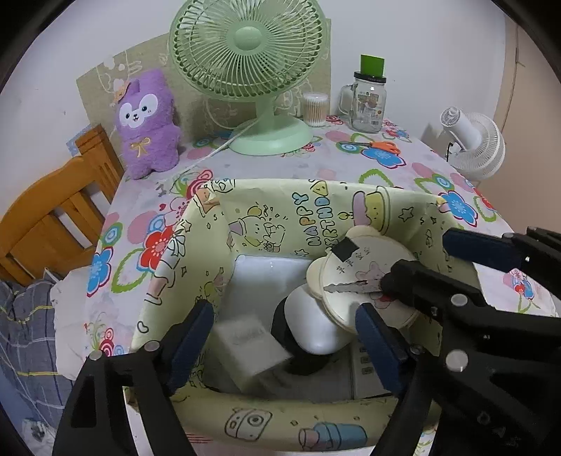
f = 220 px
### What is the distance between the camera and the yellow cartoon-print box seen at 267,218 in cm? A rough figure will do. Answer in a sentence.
The z-distance from the camera to the yellow cartoon-print box seen at 267,218 is 17 centimetres.

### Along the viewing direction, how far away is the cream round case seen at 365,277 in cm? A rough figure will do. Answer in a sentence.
Measured from the camera, the cream round case seen at 365,277 is 13 centimetres away.

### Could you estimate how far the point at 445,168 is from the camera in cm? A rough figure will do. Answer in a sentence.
The camera sees the point at 445,168 at a depth of 33 centimetres.

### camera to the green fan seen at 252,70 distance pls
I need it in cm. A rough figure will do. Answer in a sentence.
In this image, the depth of the green fan seen at 252,70 is roughly 21 centimetres.

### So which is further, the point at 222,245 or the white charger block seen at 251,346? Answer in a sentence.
As for the point at 222,245 and the white charger block seen at 251,346, the farther away is the point at 222,245.

